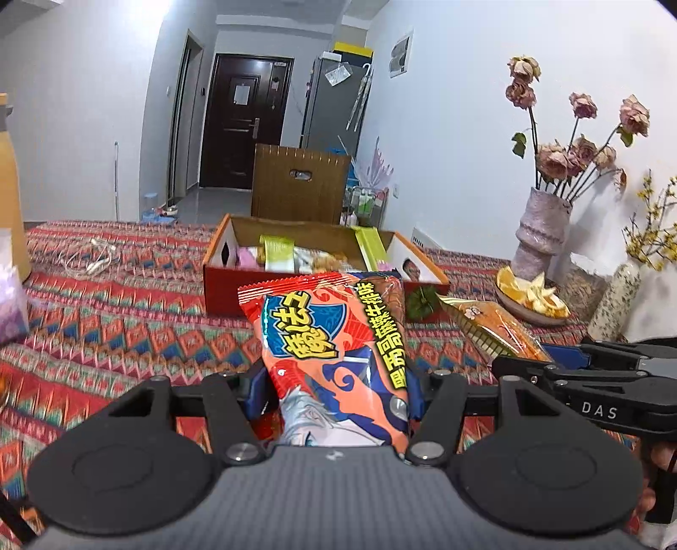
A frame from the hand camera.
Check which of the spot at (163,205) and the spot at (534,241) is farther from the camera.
The spot at (163,205)
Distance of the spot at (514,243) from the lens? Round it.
Roughly 96 cm
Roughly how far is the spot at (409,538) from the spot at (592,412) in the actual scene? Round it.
Roughly 14 cm
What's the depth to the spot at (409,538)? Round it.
Roughly 4 cm
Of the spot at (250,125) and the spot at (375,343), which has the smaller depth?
The spot at (375,343)
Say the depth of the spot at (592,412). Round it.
Roughly 11 cm
